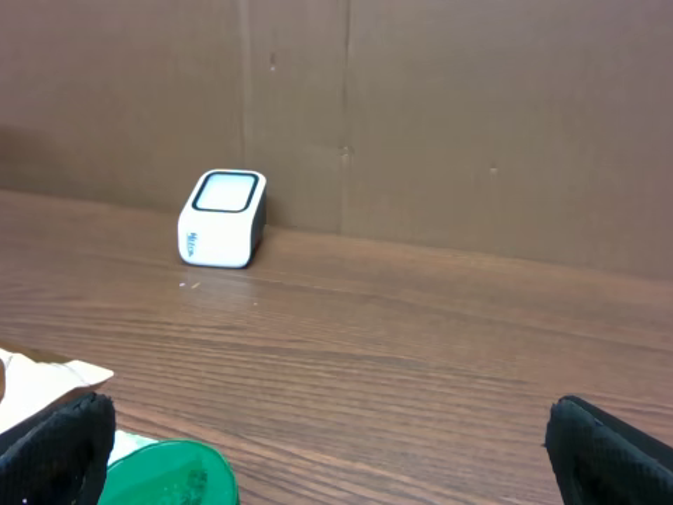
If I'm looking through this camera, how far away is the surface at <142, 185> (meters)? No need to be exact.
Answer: 0.73 meters, roughly.
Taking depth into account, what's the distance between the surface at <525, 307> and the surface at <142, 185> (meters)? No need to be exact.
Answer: It's about 0.59 meters.
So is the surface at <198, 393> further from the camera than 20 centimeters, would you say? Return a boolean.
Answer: true
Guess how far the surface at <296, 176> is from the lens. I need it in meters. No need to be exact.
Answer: About 0.64 meters.
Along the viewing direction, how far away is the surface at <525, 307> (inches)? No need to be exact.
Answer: I'd say 19 inches.
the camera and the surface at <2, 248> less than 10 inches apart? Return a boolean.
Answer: false
